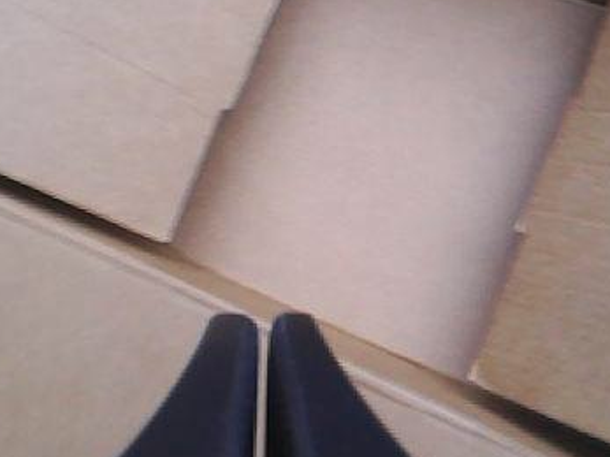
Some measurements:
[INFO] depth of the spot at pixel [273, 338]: 112 mm
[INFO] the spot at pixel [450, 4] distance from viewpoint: 387 mm
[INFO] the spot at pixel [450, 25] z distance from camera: 386 mm
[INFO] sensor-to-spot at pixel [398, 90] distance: 383 mm
